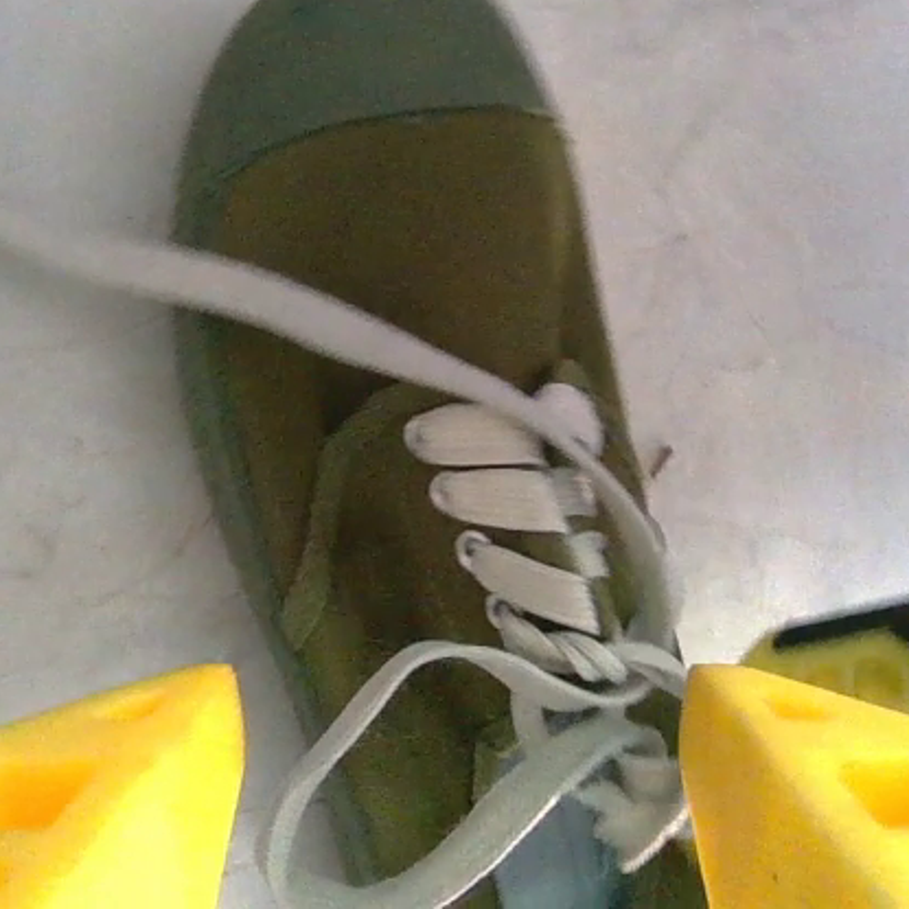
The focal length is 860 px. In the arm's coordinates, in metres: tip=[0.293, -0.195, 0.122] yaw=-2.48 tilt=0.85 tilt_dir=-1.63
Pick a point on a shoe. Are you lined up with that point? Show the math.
Shoe: pixel (404, 393)
Going straight down, the gripper lands at: (155, 621)
Gap right in the picture ~ 0.026 m
Gap up in the picture ~ 0.043 m
Picture right, in the arm's axes = (cos(yaw), sin(yaw)) = (cos(-2.48), sin(-2.48)) = (-0.789, -0.614)
Picture up, in the arm's axes = (-sin(yaw), cos(yaw)) = (0.614, -0.789)
Move = gap right * picture right + gap up * picture up = 0.026 * (-0.789, -0.614) + 0.043 * (0.614, -0.789) = (0.006, -0.050) m
Goal = tip + move = (0.293, -0.195) + (0.006, -0.050) = (0.299, -0.245) m
Length of the move = sqrt(0.006**2 + (-0.050)**2) = 0.050 m
Lined up (within 0.02 m)? 0.050 >= 0.02, so no
